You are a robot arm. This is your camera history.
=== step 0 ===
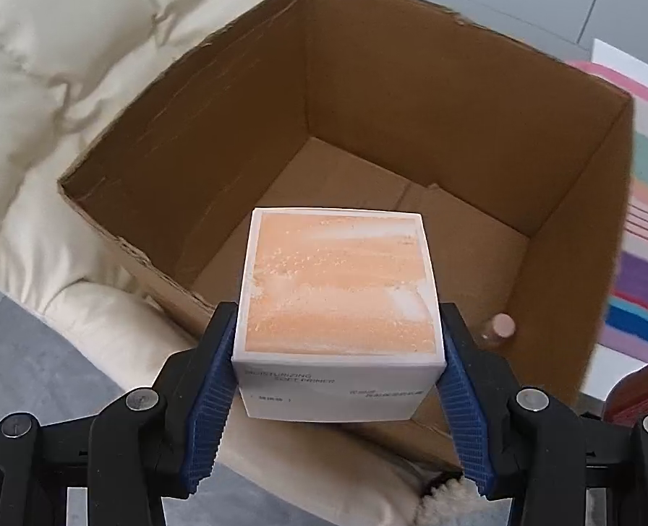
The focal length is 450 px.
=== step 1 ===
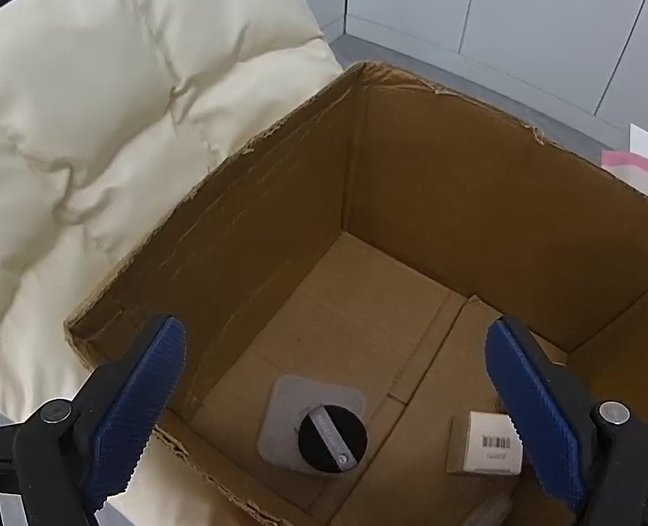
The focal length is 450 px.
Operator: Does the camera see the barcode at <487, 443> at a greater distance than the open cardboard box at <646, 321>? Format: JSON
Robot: {"estimate": true}
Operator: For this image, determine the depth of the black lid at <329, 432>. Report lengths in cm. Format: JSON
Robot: {"estimate_cm": 32.4}
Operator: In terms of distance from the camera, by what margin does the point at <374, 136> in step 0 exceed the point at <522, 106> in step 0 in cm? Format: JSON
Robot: {"estimate_cm": 13.2}
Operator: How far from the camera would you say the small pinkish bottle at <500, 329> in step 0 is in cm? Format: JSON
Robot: {"estimate_cm": 35.1}
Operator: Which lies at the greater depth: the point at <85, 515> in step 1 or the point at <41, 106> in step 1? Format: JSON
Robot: {"estimate": "point at <41, 106> in step 1"}
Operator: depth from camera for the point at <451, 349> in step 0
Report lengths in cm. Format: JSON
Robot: {"estimate_cm": 10.1}
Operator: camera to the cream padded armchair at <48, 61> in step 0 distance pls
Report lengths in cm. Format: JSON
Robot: {"estimate_cm": 32.1}
